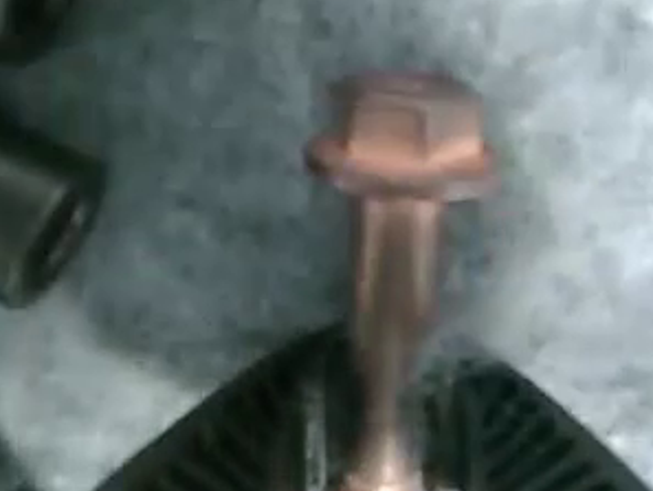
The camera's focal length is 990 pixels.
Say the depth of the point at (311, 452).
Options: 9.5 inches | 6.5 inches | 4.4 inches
4.4 inches

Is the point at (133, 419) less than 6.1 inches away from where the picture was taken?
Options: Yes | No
Yes

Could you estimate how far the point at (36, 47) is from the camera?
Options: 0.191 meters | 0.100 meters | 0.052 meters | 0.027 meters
0.100 meters

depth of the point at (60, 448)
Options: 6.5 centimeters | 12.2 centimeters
12.2 centimeters

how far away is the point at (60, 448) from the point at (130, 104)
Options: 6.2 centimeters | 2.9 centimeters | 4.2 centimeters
4.2 centimeters

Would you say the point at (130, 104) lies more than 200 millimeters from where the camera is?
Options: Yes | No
No

